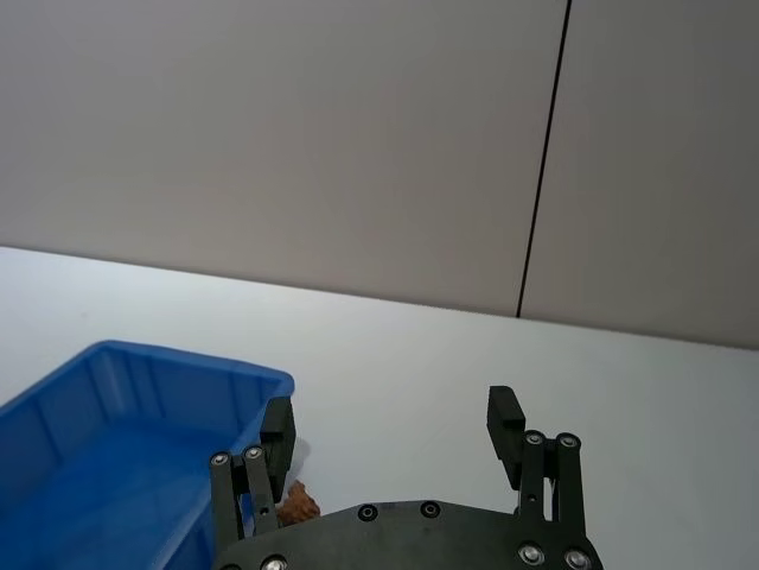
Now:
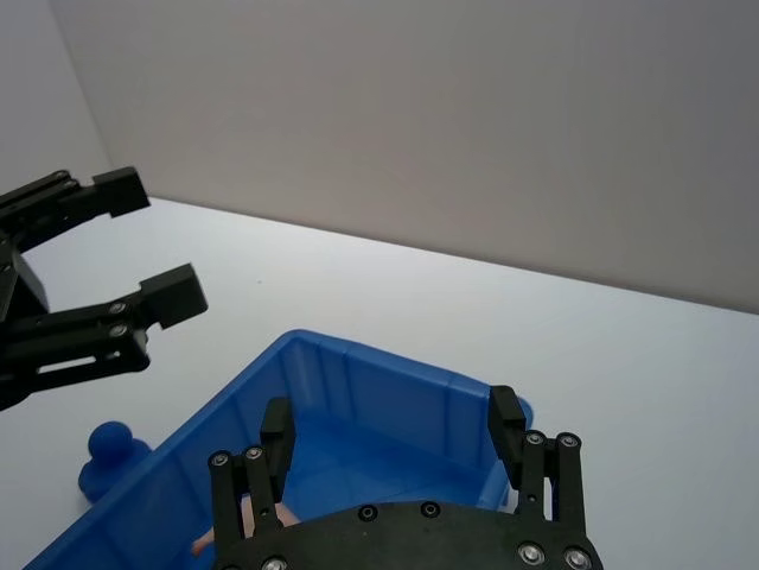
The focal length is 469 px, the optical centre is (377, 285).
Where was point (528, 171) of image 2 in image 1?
[325, 210]
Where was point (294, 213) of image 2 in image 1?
[127, 253]
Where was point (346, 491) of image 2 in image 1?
[149, 474]
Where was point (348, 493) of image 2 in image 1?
[150, 476]
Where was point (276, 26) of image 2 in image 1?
[101, 83]
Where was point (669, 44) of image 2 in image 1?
[408, 117]
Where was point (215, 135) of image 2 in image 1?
[41, 179]
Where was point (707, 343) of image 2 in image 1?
[459, 337]
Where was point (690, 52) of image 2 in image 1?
[422, 124]
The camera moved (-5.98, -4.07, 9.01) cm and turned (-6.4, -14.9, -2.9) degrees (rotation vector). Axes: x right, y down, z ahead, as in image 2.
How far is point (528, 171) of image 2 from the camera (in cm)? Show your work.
Match in image 1: (325, 210)
Lens distortion: small
Corrected for the turn = (325, 210) rotated by (6.4, 14.9, 2.9) degrees = (453, 155)
Parallax in x = 453 − 528 = -75 px
Pixels from centre = 453 − 377 = 76 px
Depth = (focal length × move right − pixels from centre × move ahead) ÷ parallax = (469 × (-5.98) − 76 × 9.01) ÷ (-75) = (-2804.62 − 684.76) ÷ (-75) = -3489.38 ÷ (-75) = 46.5 cm
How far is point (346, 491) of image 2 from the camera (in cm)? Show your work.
Match in image 1: (149, 474)
Lens distortion: small
Corrected for the turn = (149, 474) rotated by (6.4, 14.9, 2.9) degrees = (284, 395)
Parallax in y = 395 − 491 = -96 px
Pixels from centre = 395 − 285 = 110 px
Depth = (focal length × move down − pixels from centre × move ahead) ÷ parallax = (469 × (-4.07) − 110 × 9.01) ÷ (-96) = (-1908.83 − 991.1) ÷ (-96) = -2899.93 ÷ (-96) = 30.2 cm
